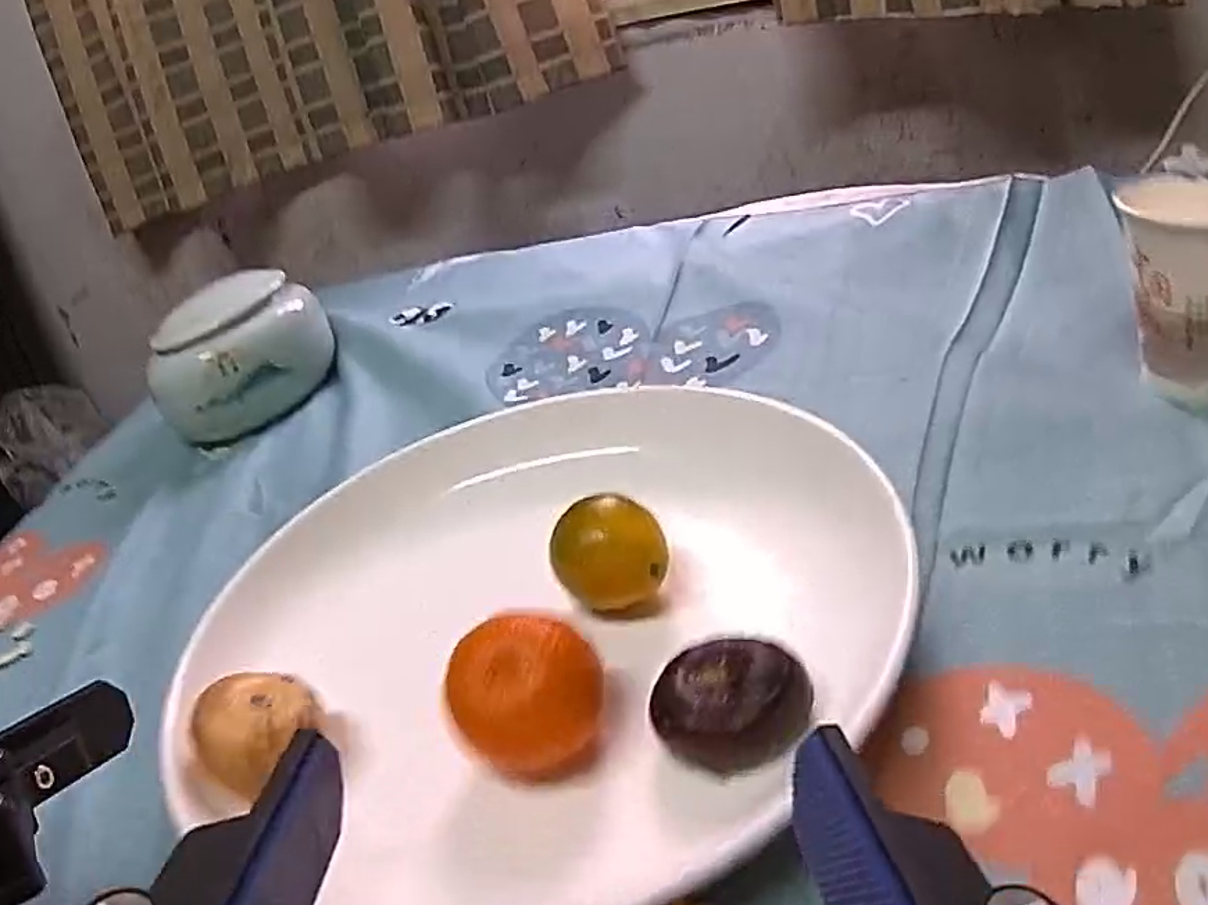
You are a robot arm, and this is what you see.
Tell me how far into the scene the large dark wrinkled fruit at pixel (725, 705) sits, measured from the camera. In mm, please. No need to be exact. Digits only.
218
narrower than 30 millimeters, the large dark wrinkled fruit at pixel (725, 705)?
no
